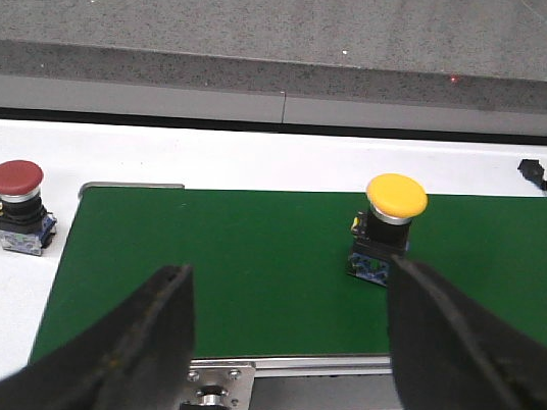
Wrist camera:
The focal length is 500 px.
The depth of the white table @ <2, 293> is 40.6 cm.
The range from the camera to the spare red button @ <17, 208> is 40.1 cm.
The range from the camera to the spot at pixel <279, 332> is 32.0 cm.
From the lens, the spot at pixel <44, 283> is about 41.7 cm away.
Comparing the yellow button @ <390, 227> with the spot at pixel <127, 157>, the object at greater depth is the spot at pixel <127, 157>.
